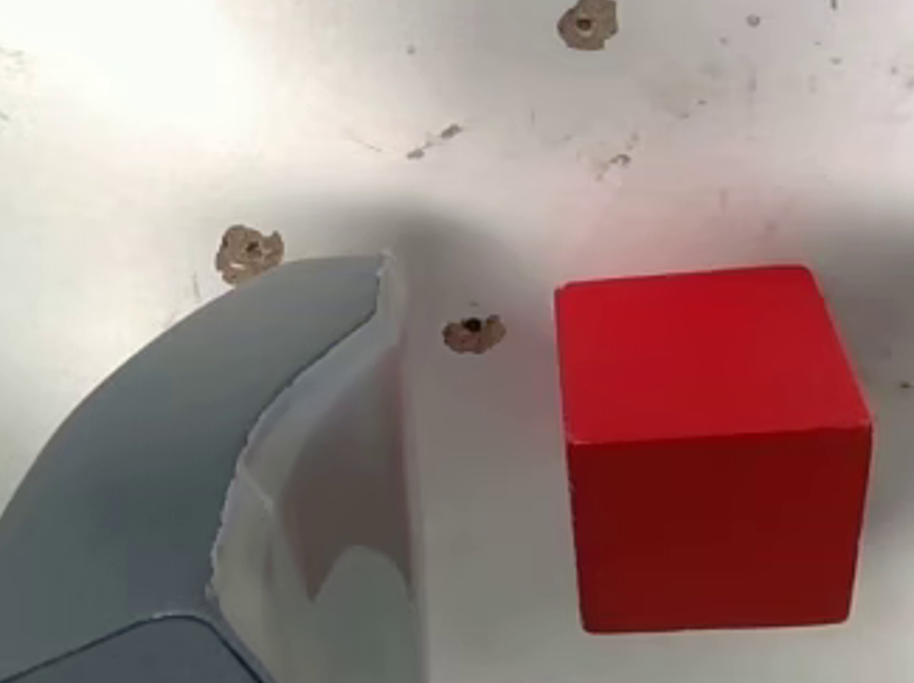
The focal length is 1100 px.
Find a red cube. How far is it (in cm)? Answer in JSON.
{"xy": [718, 420], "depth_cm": 14.0}
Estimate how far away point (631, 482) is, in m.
0.142
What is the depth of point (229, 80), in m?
0.161
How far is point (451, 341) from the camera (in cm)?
18.6
